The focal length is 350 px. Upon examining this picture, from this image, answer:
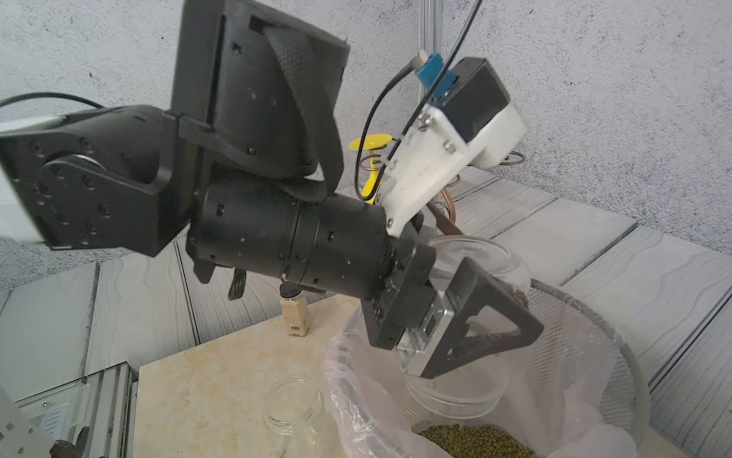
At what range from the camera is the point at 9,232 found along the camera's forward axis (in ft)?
0.59

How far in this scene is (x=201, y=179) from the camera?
0.18 metres

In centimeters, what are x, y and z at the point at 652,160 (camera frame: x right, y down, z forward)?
(37.3, -8.1, 48.2)

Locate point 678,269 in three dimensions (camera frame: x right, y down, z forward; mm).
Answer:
(408, 51, 471)

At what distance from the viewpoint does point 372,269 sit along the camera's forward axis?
0.664ft

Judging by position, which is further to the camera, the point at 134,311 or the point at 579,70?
the point at 134,311

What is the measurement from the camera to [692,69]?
16.90 inches

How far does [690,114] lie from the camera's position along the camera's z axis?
17.26 inches

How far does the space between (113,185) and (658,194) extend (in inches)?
23.45

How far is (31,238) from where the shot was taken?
0.583 feet

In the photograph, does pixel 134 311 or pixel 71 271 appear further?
pixel 134 311

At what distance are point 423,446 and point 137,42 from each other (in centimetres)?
61.6

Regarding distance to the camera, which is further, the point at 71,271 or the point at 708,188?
the point at 71,271

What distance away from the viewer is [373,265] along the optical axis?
202mm

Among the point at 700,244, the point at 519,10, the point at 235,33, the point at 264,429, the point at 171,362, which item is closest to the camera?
the point at 235,33

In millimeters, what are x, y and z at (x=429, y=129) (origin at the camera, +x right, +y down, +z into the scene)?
(34, -49, 197)

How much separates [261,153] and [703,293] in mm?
556

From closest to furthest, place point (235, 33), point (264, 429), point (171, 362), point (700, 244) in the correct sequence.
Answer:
point (235, 33) < point (700, 244) < point (264, 429) < point (171, 362)

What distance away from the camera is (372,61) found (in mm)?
712

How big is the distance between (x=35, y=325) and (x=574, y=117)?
3.020ft

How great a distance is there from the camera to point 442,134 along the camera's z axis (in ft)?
0.62

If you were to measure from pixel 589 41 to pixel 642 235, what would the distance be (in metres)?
0.26
